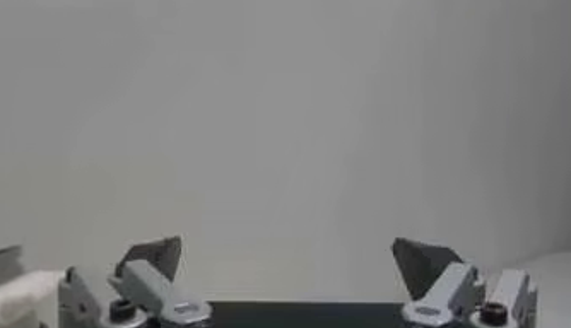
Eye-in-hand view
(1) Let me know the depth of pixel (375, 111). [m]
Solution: ~0.697m.
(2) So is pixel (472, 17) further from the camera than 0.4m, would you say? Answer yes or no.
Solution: Yes.
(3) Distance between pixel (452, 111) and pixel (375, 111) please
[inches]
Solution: ~4.0in.
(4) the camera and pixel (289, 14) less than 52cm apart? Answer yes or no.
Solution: No.
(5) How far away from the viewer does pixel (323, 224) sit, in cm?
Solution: ~69.0cm.
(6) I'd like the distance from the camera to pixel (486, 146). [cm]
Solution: ~72.4cm.
